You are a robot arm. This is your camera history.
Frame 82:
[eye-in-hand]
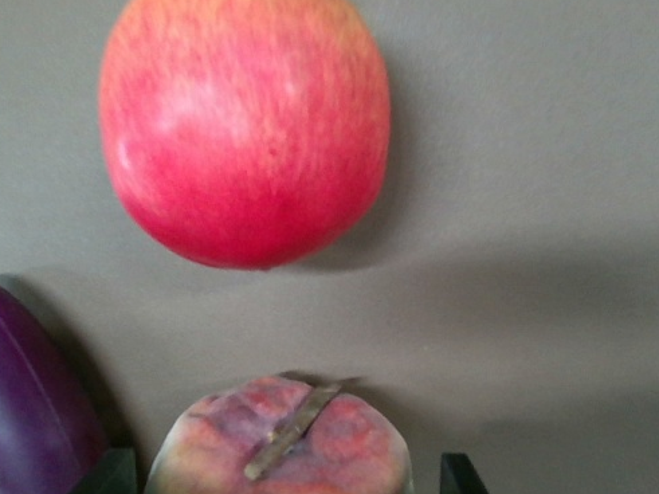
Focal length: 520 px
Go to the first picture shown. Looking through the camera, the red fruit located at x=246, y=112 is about 108 mm away.
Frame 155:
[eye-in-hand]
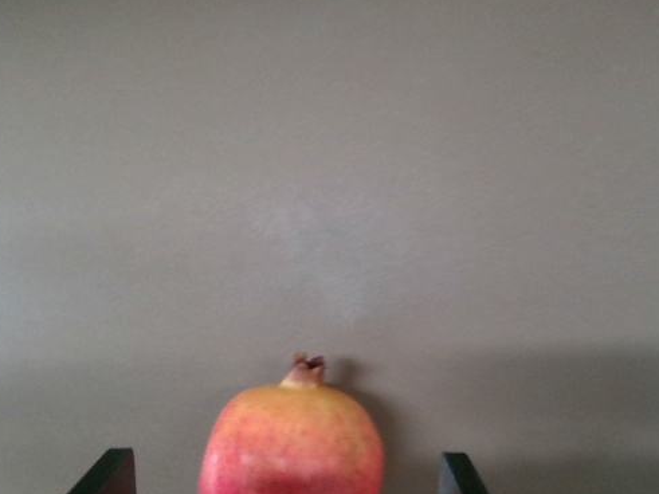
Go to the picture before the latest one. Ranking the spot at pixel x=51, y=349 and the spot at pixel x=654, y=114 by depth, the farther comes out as the spot at pixel x=51, y=349.
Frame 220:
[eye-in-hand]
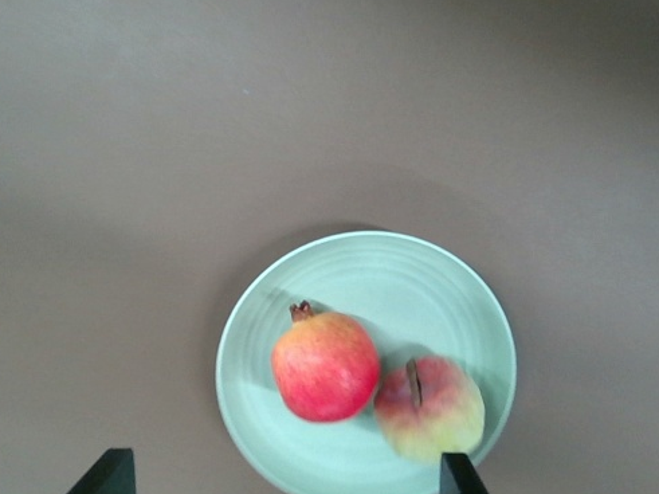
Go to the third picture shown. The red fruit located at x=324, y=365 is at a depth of 336 mm.
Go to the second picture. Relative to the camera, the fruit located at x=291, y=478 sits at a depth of 184 mm.
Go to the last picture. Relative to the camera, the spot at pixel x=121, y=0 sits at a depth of 368 mm.
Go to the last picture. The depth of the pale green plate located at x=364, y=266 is 388 mm.
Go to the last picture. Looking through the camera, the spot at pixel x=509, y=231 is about 394 mm away.
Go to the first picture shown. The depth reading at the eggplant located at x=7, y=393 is 171 mm.
